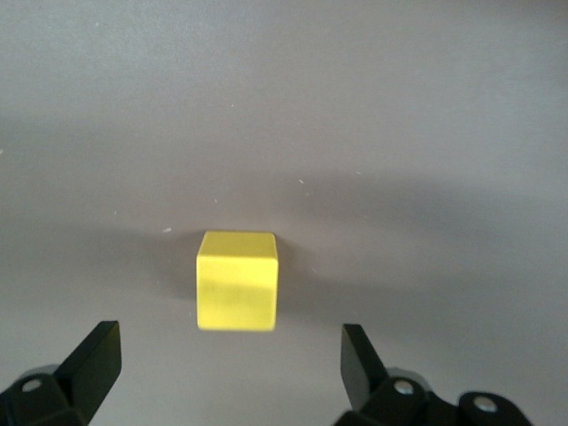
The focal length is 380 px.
So how far away from us is the small bright yellow cube located at column 235, row 262 in this picture (meters)?
0.225
For the tool to point directly at the small bright yellow cube located at column 235, row 262, does it move up or down in the camera picture?
up
